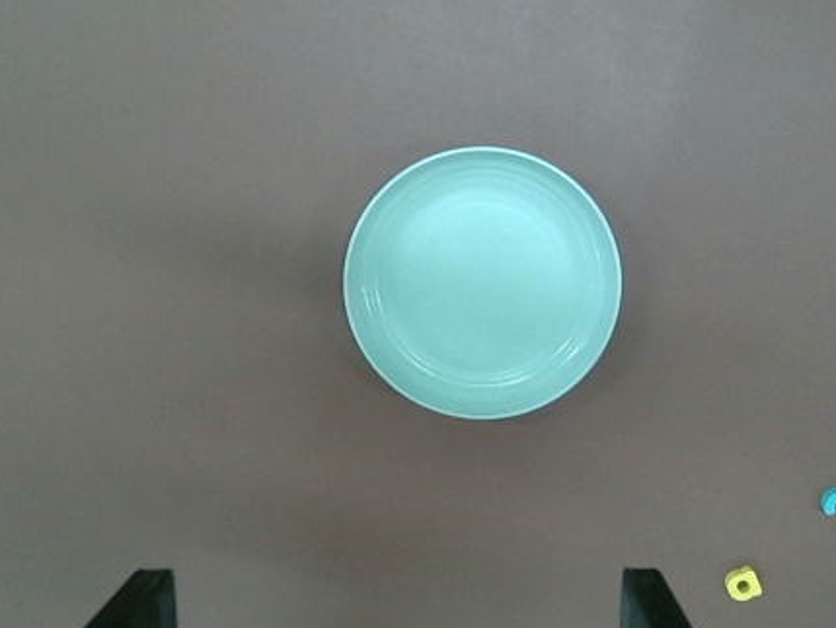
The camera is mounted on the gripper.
For a straight-on approach to the green plate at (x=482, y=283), shift the end effector 3.4 centimetres right and 3.9 centimetres up.
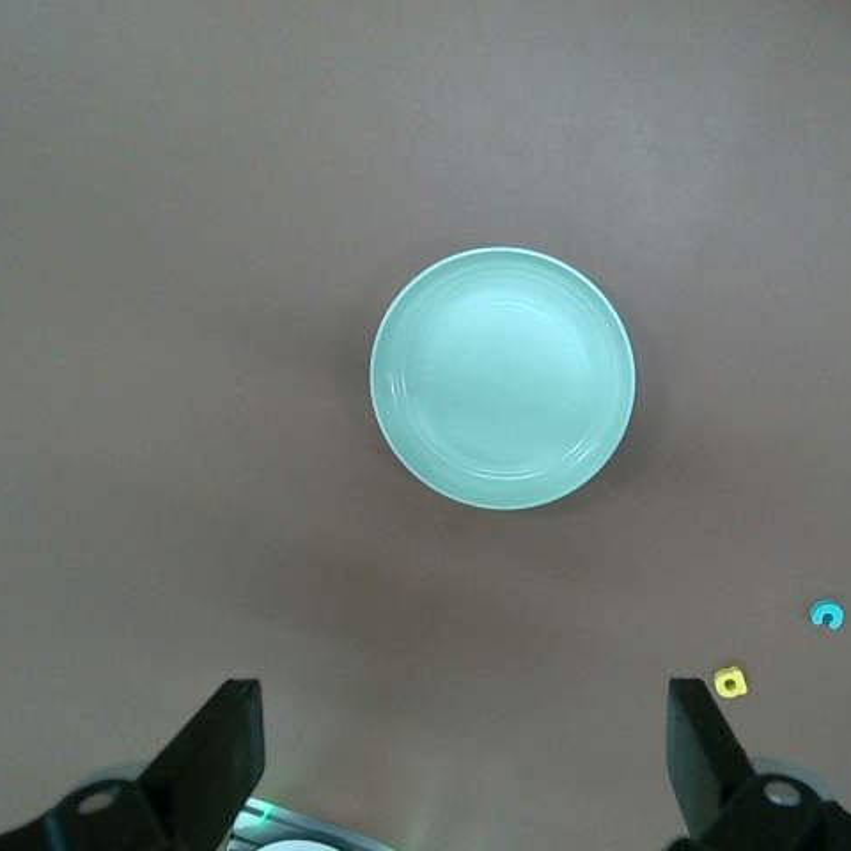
For a straight-on approach to the green plate at (x=504, y=380), shift the end effector 0.5 centimetres right and 7.1 centimetres up.
